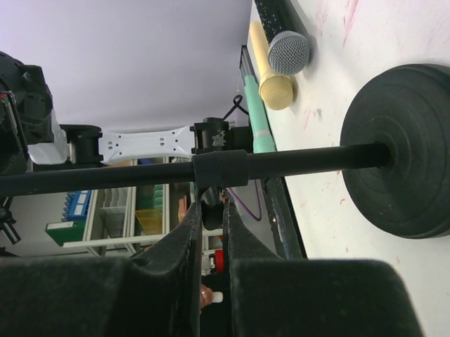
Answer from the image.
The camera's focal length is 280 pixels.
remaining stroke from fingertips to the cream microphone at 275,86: 26 centimetres
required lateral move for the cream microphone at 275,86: right
